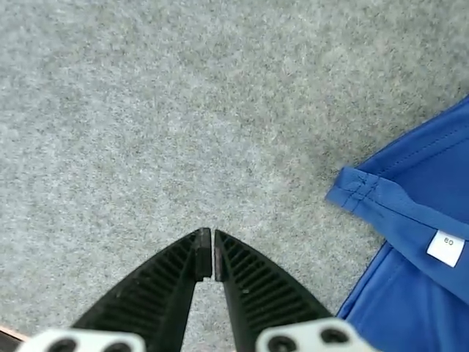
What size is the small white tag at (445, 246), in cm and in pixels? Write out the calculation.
Actual size ≈ 1.8 cm
Opposite edges: (432, 240), (460, 254)
Apparent size = √((460 − 432)² + (254 − 240)²) = 31 px
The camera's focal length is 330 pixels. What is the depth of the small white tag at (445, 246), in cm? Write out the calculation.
Distance from the camera = focal length × actual size / apparent size = 330 × 1.8 / 31 = 19.2 cm
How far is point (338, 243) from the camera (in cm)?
21.8
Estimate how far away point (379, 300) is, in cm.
22.5
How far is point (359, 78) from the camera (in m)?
0.19
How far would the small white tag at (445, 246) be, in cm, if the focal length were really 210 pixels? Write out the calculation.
Distance from the camera = focal length × actual size / apparent size = 210 × 1.8 / 31 = 12.2 cm
